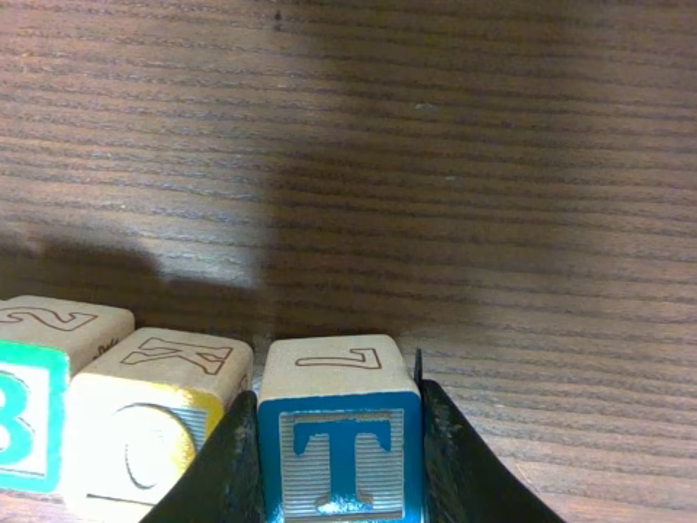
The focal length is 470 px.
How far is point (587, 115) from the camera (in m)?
0.107
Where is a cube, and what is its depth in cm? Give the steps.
Pixel: (340, 422)
Edge pixels: (259, 429), (420, 429)
Size in pixels = 420 - 259 = 161 px
Actual size ~ 2.8 cm
Depth = focal length * actual size / size in pixels = 470 * 2.8 / 161 = 8.2 cm
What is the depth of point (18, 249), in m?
0.115
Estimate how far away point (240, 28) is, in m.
0.106
